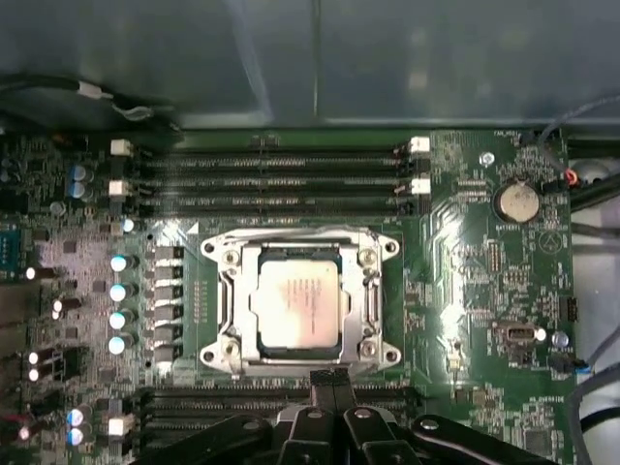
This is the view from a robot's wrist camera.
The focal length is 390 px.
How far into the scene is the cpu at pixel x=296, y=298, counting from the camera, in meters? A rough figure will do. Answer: Depth: 0.19 meters.
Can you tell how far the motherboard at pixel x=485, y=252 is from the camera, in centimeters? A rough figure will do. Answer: That's 20 centimeters.
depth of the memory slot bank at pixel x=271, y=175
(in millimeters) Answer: 201 millimeters, roughly.
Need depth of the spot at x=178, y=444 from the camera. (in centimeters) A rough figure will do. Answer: Depth: 9 centimeters.
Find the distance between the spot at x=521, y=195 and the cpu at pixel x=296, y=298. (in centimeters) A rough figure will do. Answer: About 13 centimeters apart.
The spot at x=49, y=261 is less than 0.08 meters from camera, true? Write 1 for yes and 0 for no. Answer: 0
